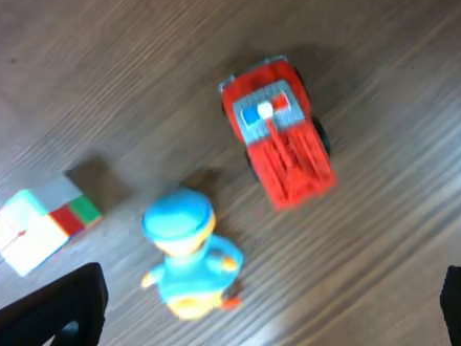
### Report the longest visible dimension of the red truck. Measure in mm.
94

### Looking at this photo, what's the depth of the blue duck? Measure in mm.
260

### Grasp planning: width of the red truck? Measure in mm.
49

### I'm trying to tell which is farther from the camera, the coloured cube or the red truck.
coloured cube

